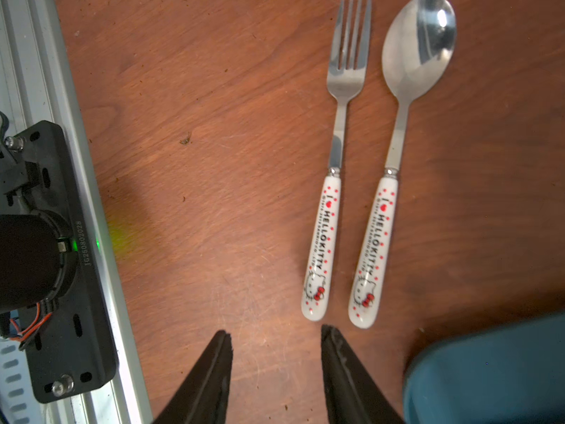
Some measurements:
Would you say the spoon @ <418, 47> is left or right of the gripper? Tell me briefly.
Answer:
Hmm, right.
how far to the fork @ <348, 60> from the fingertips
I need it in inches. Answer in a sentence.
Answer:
Distance is 6.1 inches.
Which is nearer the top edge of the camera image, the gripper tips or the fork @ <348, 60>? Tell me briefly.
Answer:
The fork @ <348, 60> is nearer the top of the camera image than the gripper tips.
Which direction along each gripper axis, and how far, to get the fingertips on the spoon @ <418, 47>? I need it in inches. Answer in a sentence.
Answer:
The gripper should go 3.0 inches right, 4.1 inches up and 3.8 inches forward.
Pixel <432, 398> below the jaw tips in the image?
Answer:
Yep.
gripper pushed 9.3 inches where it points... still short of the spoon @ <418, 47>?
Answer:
Nope.
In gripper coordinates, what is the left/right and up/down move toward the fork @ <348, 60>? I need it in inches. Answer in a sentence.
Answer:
To line the gripper up with the fork @ <348, 60> in its own frame, it should move 1.6 inches right and 3.9 inches up.
